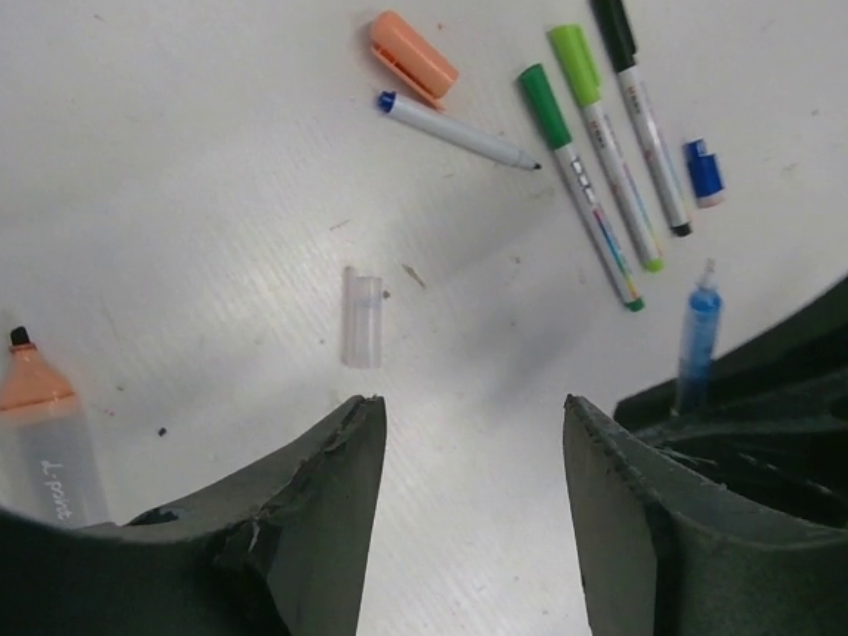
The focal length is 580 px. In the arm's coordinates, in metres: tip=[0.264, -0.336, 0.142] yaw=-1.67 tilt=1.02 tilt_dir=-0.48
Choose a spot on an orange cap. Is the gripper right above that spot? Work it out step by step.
Orange cap: at (401, 48)
Going straight down, the gripper lands at: (334, 387)
Gap right in the image ≈ 0.018 m
Gap up in the image ≈ 0.142 m
Image right, in the arm's axes = (cos(yaw), sin(yaw)) = (cos(-1.67), sin(-1.67)) = (-0.099, -0.995)
Image up, in the arm's axes = (-sin(yaw), cos(yaw)) = (0.995, -0.099)
Move = gap right × image right + gap up × image up = 0.018 × (-0.099, -0.995) + 0.142 × (0.995, -0.099) = (0.140, -0.032) m
Target = tip + move = (0.264, -0.336) + (0.140, -0.032) = (0.404, -0.368) m
Length of the move = √(0.140² + (-0.032)²) = 0.144 m
Lined up (within 0.02 m)? 0.144 ≥ 0.02, so no
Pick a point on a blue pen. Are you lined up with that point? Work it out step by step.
Blue pen: at (702, 317)
Going straight down, the gripper lands at: (334, 387)
Gap right in the image ≈ 0.062 m
Gap up in the image ≈ 0.025 m
Image right, in the arm's axes = (cos(yaw), sin(yaw)) = (cos(-1.67), sin(-1.67)) = (-0.099, -0.995)
Image up, in the arm's axes = (-sin(yaw), cos(yaw)) = (0.995, -0.099)
Move = gap right × image right + gap up × image up = 0.062 × (-0.099, -0.995) + 0.025 × (0.995, -0.099) = (0.019, -0.064) m
Target = tip + move = (0.264, -0.336) + (0.019, -0.064) = (0.283, -0.400) m
Length of the move = √(0.019² + (-0.064)²) = 0.067 m
Lined up (within 0.02 m)? 0.067 ≥ 0.02, so no
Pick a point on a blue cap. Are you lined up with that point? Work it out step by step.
Blue cap: at (702, 166)
Going straight down, the gripper lands at: (334, 387)
Gap right in the image ≈ 0.213 m
Gap up in the image ≈ 0.127 m
Image right, in the arm's axes = (cos(yaw), sin(yaw)) = (cos(-1.67), sin(-1.67)) = (-0.099, -0.995)
Image up, in the arm's axes = (-sin(yaw), cos(yaw)) = (0.995, -0.099)
Move = gap right × image right + gap up × image up = 0.213 × (-0.099, -0.995) + 0.127 × (0.995, -0.099) = (0.105, -0.225) m
Target = tip + move = (0.264, -0.336) + (0.105, -0.225) = (0.369, -0.561) m
Length of the move = √(0.105² + (-0.225)²) = 0.248 m
Lined up (within 0.02 m)? 0.248 ≥ 0.02, so no
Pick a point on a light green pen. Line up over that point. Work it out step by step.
Light green pen: at (568, 37)
Going straight down, the gripper lands at: (334, 387)
Gap right in the image ≈ 0.111 m
Gap up in the image ≈ 0.176 m
Image right, in the arm's axes = (cos(yaw), sin(yaw)) = (cos(-1.67), sin(-1.67)) = (-0.099, -0.995)
Image up, in the arm's axes = (-sin(yaw), cos(yaw)) = (0.995, -0.099)
Move = gap right × image right + gap up × image up = 0.111 × (-0.099, -0.995) + 0.176 × (0.995, -0.099) = (0.164, -0.128) m
Target = tip + move = (0.264, -0.336) + (0.164, -0.128) = (0.428, -0.464) m
Length of the move = √(0.164² + (-0.128)²) = 0.208 m
Already lined up (within 0.02 m)? 0.208 ≥ 0.02, so no
